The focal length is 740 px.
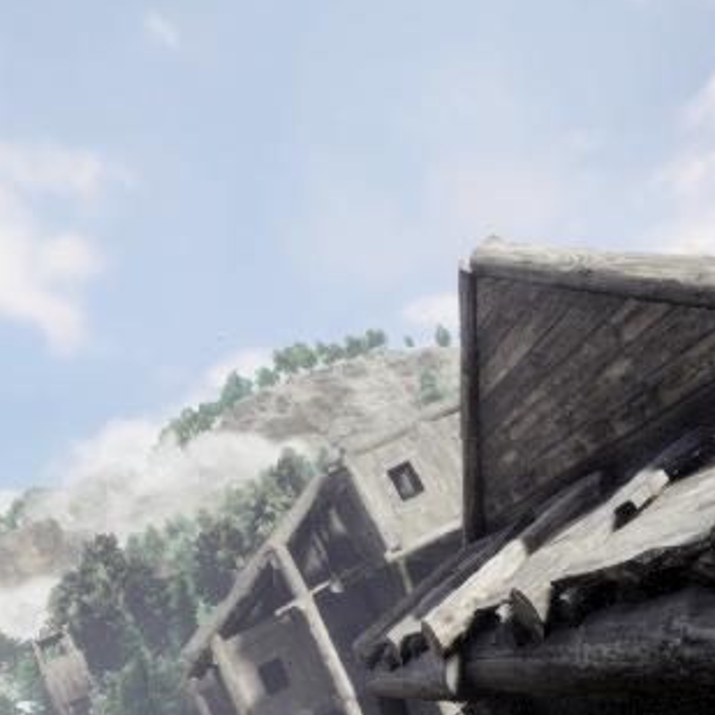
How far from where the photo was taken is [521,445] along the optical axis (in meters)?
9.39

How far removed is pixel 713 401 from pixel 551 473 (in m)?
3.12

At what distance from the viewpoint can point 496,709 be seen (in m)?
6.48

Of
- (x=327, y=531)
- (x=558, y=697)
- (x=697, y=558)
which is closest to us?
(x=697, y=558)

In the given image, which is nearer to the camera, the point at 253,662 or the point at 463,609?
the point at 463,609

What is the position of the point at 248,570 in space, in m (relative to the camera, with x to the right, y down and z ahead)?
(-3.17, 6.37, 21.69)

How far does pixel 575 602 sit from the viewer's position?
15.7 ft

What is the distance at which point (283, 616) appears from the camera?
21.3 m

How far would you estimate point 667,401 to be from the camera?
259 inches

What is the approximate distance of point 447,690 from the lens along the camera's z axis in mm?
6798

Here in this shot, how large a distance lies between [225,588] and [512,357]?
71.4 metres

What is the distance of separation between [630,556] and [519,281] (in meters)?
4.44

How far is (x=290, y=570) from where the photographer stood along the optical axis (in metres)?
19.5

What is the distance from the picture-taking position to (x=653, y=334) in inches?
256

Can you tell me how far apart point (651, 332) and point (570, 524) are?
1953mm

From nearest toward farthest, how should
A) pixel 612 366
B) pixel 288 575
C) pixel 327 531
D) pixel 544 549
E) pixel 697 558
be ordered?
pixel 697 558 < pixel 544 549 < pixel 612 366 < pixel 288 575 < pixel 327 531

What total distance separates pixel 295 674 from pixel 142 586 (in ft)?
197

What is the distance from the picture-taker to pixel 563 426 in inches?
328

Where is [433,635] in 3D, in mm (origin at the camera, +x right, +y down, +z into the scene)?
(728, 2648, 6689)

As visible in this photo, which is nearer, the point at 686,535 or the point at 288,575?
the point at 686,535

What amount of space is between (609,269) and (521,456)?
11.3 feet

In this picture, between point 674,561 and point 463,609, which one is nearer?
point 674,561

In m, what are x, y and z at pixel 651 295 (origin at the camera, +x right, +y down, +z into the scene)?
(2.55, -0.52, 6.31)
